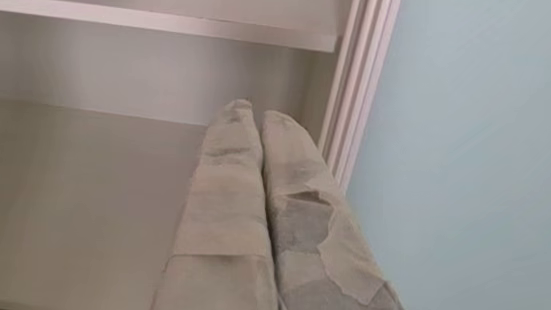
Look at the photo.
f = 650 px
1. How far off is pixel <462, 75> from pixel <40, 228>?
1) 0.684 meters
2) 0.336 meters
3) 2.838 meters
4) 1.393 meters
1
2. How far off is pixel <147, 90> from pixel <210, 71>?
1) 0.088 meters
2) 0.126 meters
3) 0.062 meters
2
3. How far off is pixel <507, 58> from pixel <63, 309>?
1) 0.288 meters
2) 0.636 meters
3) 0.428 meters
2
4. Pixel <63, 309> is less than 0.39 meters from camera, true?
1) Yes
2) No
2
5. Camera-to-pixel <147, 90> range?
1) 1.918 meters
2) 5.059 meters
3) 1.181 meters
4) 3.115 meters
3
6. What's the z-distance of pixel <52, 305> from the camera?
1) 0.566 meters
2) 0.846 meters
2
